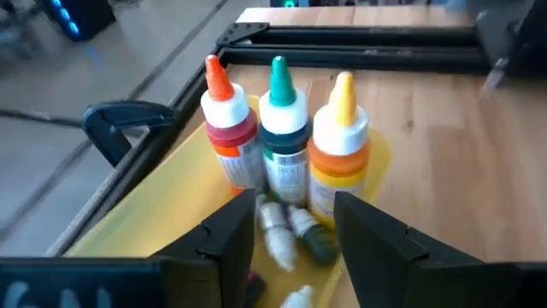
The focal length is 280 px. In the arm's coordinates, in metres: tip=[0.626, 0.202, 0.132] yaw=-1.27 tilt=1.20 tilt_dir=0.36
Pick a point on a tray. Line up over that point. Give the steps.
Tray: pixel (154, 205)
Spot straight below the gripper: (315, 298)
Offset right in the picture ≈ -0.101 m
Offset up in the picture ≈ 0.049 m
Picture right, in the arm's axes = (cos(yaw), sin(yaw)) = (cos(-1.27), sin(-1.27)) = (0.296, -0.955)
Picture up, in the arm's axes = (-sin(yaw), cos(yaw)) = (0.955, 0.296)
Move = offset right × picture right + offset up × picture up = -0.101 × (0.296, -0.955) + 0.049 × (0.955, 0.296) = (0.017, 0.111) m
Goal = tip + move = (0.626, 0.202) + (0.017, 0.111) = (0.643, 0.313) m
Distance to move = √(0.017² + 0.111²) = 0.112 m
Already lined up (within 0.02 m)? 0.112 ≥ 0.02, so no
